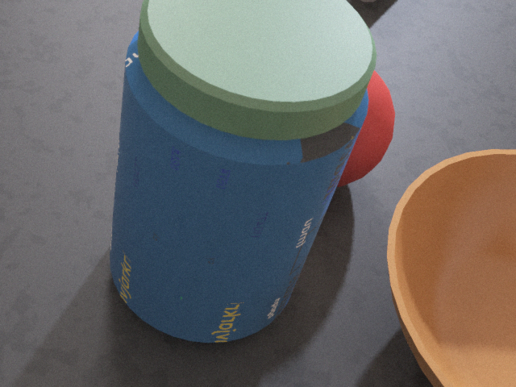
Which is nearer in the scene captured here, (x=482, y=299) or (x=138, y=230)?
(x=138, y=230)

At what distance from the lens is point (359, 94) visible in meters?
0.216

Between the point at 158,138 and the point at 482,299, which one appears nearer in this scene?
the point at 158,138

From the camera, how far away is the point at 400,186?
1.227ft

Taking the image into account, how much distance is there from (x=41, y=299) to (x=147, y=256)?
2.41 inches

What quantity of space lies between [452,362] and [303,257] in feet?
0.280

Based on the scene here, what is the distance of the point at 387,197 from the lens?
36.7cm

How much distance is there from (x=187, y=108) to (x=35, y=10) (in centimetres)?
24.0

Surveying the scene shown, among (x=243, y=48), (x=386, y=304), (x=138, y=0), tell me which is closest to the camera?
(x=243, y=48)

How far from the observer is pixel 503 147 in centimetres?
41.1

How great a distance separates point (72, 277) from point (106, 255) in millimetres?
18

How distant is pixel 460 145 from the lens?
0.405m

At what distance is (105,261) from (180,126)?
0.384ft

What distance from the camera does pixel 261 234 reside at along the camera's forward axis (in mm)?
237

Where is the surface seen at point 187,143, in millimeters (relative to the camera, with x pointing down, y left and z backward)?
(-14, 20, -211)

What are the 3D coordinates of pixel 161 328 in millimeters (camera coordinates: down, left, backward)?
(52, 37, -285)

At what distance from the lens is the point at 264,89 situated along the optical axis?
0.202 meters

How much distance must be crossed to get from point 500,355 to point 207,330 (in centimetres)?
12.8

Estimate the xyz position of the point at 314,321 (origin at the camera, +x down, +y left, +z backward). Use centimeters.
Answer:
(5.4, -2.4, -31.0)

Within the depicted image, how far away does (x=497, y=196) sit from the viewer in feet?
1.123

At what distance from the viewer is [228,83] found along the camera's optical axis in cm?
20.1

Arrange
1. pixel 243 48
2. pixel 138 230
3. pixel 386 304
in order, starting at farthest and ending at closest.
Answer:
pixel 386 304 → pixel 138 230 → pixel 243 48

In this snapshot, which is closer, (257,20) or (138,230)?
(257,20)
